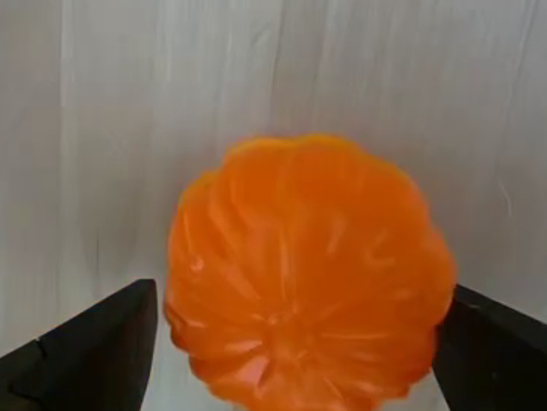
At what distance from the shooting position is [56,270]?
0.111m

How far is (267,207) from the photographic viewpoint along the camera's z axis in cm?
8.2

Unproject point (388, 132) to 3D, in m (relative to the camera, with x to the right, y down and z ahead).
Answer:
(0.022, -0.014, 0.098)

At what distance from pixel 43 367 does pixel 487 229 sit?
8.4cm

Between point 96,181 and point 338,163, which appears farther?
point 96,181

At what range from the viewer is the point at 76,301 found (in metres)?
0.113

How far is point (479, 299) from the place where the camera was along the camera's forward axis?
0.089m

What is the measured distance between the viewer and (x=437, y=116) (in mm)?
96

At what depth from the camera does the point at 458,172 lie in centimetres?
9.9

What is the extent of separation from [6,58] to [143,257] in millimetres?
51

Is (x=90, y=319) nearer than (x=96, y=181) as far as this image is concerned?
Yes

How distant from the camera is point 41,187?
4.17 inches

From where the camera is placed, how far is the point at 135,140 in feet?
0.334

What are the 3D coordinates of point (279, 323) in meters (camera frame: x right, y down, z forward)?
(0.001, 0.020, 0.083)

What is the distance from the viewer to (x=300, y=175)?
0.083m

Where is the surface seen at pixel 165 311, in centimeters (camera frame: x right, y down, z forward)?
(-2.0, 2.0, 8.9)

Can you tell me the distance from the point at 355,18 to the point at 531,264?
60 millimetres

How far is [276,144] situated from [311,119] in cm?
1.3

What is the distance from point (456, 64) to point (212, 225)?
54mm
